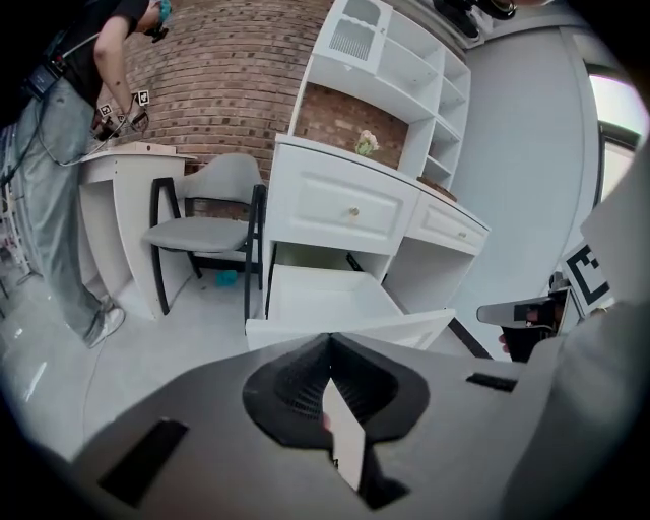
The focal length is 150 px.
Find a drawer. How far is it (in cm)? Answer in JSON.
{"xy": [326, 201], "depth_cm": 34.9}
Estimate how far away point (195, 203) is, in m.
0.796
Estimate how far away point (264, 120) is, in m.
0.683
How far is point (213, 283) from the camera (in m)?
0.851
